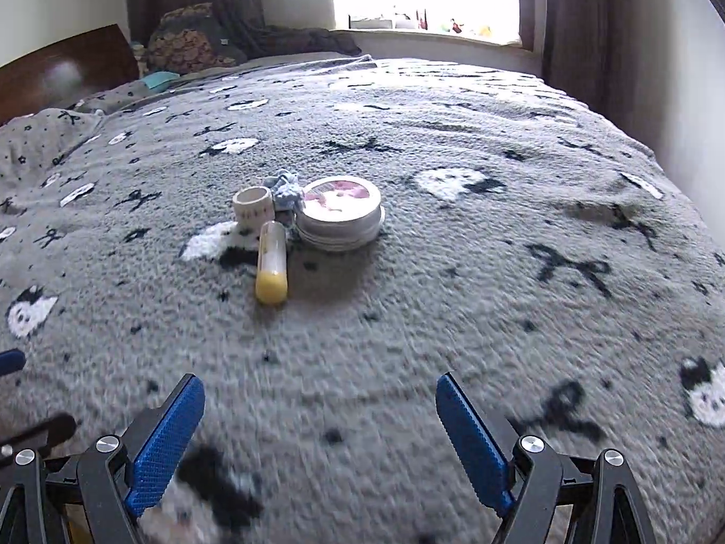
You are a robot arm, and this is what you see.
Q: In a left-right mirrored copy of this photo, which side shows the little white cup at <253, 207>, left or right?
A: Right
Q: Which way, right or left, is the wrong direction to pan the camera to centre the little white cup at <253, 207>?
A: Right
